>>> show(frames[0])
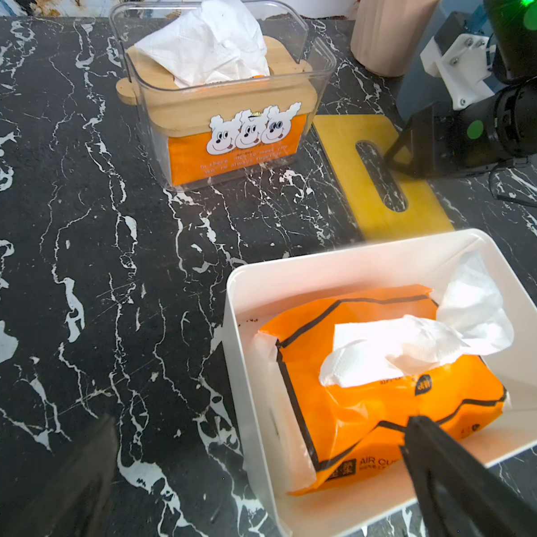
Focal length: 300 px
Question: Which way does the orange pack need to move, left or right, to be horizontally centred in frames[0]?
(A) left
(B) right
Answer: A

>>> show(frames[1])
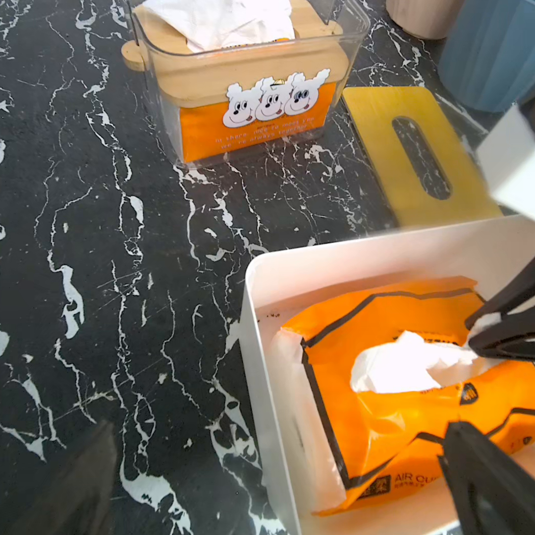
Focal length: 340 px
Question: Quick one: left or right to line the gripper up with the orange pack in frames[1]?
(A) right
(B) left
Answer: A

